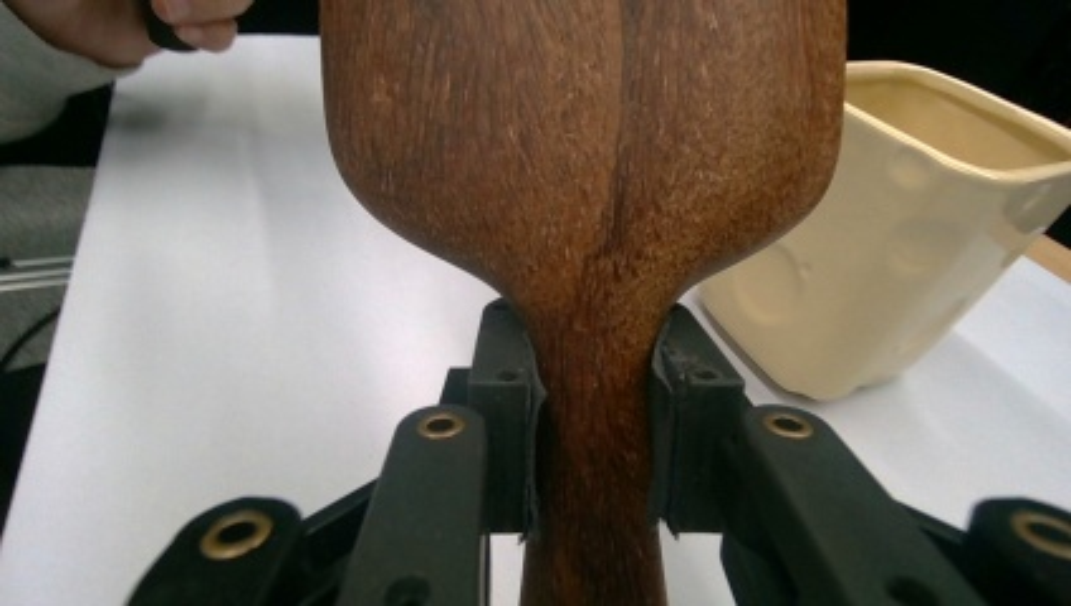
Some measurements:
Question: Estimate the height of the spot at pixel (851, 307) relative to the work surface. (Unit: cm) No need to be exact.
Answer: 6 centimetres.

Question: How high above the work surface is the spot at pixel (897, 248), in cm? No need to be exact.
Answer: 8 centimetres.

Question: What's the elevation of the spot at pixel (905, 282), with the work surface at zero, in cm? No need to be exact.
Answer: 7 centimetres.

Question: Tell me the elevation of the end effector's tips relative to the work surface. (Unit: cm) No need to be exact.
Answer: 9 centimetres.

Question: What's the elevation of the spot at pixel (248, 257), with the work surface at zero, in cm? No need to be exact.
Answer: 0 centimetres.

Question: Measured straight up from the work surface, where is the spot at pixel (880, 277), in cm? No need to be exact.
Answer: 7 centimetres.

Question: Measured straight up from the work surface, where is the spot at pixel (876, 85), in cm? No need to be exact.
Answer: 10 centimetres.

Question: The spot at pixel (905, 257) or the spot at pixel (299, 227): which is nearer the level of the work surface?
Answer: The spot at pixel (299, 227).

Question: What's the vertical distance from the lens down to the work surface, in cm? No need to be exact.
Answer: 17 centimetres.

